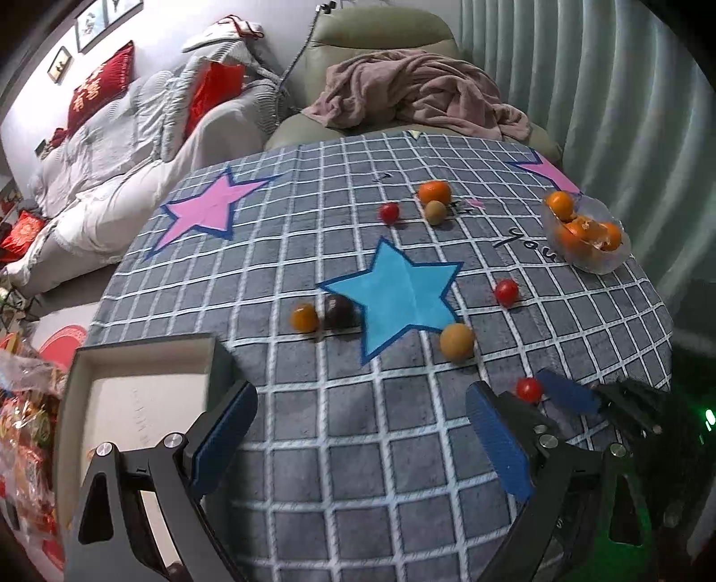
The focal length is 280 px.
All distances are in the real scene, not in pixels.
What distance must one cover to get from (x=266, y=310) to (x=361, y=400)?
0.115 m

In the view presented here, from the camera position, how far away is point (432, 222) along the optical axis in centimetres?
28.2

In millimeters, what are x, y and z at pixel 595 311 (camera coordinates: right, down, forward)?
(240, 5, 207)

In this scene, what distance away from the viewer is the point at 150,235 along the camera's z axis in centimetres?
33.1

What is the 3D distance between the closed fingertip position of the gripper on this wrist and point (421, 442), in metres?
0.073

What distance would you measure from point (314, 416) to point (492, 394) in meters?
0.121

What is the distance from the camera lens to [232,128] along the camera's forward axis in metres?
0.640

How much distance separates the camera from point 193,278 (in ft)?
0.871

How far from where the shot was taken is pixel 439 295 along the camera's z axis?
23.0 centimetres

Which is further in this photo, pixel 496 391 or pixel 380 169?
pixel 380 169

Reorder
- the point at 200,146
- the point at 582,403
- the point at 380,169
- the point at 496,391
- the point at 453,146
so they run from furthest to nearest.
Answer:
the point at 200,146
the point at 453,146
the point at 380,169
the point at 496,391
the point at 582,403

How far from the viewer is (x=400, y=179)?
0.351 metres

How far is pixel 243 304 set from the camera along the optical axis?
0.781 ft

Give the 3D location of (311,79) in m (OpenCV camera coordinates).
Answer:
(-0.230, -1.045, 0.938)

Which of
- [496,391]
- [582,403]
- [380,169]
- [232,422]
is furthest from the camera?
[380,169]

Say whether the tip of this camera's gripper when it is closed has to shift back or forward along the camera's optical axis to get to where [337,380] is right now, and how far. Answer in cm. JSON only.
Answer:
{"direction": "forward", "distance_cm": 6.0}

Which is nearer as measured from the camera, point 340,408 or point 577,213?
point 340,408

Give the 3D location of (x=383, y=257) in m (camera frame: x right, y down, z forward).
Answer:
(0.022, -0.046, 0.260)

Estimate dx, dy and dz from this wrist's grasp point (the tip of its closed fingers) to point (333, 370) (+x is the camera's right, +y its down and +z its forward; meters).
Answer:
(-0.020, 0.011, 0.066)

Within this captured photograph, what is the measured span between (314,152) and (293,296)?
32.9 cm

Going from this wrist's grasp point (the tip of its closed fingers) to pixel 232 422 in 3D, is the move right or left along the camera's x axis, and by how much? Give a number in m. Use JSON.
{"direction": "left", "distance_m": 0.047}

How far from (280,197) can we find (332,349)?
0.245 m

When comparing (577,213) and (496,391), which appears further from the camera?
(577,213)

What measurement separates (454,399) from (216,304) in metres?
0.224

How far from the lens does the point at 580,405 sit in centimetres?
13.1

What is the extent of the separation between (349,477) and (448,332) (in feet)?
0.386

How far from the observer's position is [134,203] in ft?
2.480
